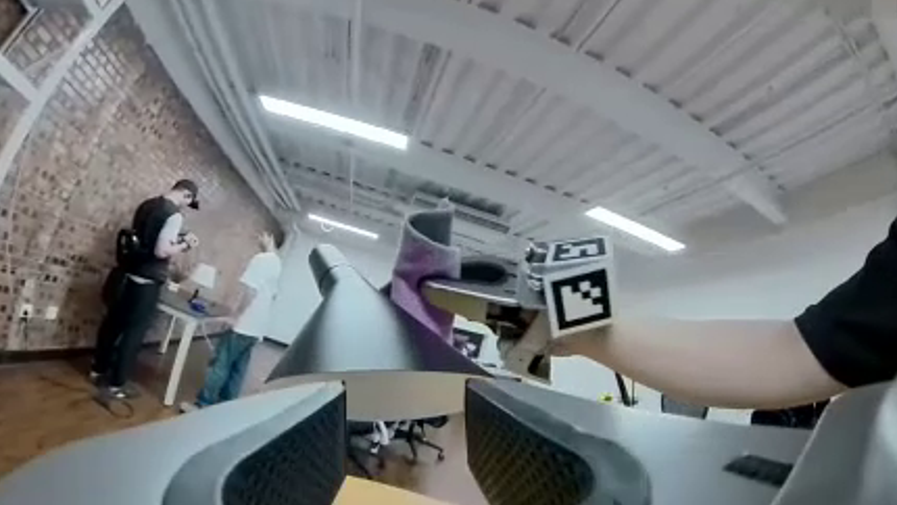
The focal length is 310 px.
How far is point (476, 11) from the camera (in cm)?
168.2
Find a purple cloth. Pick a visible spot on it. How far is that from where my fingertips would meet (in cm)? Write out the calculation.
Where the fingertips would meet: pixel (435, 358), depth ~ 11.0 cm
Purple cloth: pixel (424, 255), depth ~ 30.6 cm
Forward = object depth - fingertip depth = 30.6 - 11.0 = 19.6 cm
Right of the fingertips ~ 0.2 cm
Down from the fingertips ~ -1.3 cm
Straight-line distance = sqrt(forward**2 + right**2 + down**2) = sqrt(19.6**2 + 0.2**2 + (-1.3)**2) = 19.6 cm
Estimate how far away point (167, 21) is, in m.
1.75
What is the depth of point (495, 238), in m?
4.35
